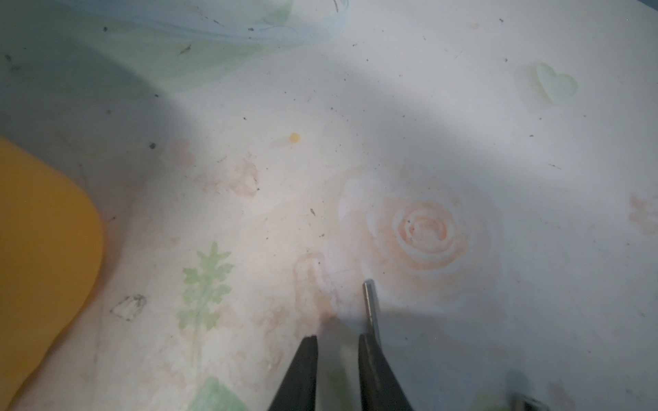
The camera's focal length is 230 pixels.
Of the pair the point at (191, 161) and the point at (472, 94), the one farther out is the point at (472, 94).
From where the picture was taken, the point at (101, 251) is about 9.6 cm away.
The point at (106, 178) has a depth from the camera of 11.4 cm.
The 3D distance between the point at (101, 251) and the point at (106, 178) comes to 3.9 cm.
